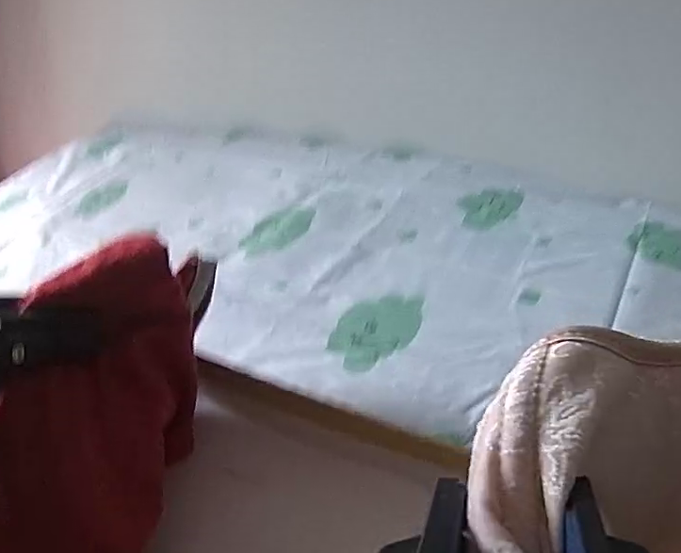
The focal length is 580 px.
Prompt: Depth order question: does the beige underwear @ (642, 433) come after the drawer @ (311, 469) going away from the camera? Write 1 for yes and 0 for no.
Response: 0

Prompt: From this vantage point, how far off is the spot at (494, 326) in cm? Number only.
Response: 30.1

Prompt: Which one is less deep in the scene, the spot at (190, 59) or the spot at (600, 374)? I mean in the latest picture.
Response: spot at (600, 374)

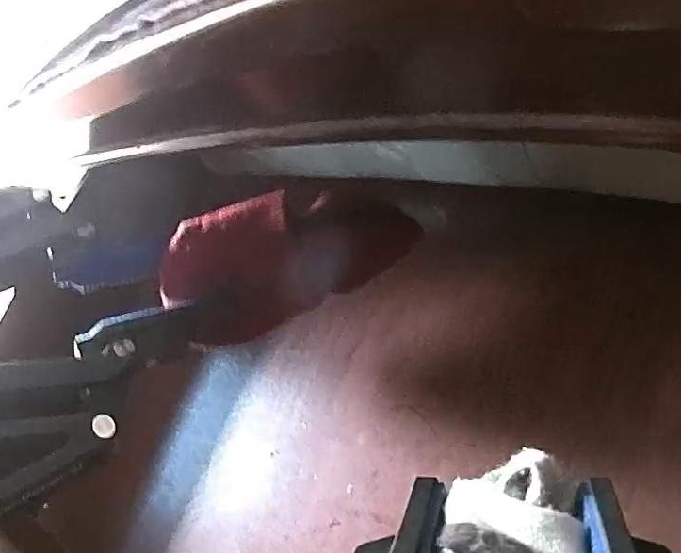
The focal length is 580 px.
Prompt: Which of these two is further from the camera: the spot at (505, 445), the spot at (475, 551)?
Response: spot at (505, 445)

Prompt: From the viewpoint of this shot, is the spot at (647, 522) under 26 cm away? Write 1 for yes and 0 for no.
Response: 1

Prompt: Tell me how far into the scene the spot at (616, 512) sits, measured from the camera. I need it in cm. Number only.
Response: 8.9

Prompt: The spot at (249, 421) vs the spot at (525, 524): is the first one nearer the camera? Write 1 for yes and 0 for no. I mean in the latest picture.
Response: 0

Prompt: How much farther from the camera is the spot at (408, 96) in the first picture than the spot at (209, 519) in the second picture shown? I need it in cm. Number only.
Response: 24.5

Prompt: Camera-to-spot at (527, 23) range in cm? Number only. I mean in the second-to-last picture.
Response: 39.0

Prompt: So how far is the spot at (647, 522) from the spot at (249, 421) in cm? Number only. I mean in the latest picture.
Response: 16.8

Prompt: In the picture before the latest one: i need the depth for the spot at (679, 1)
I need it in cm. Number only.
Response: 31.8

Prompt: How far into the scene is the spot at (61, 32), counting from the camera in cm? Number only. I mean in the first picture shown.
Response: 67.7

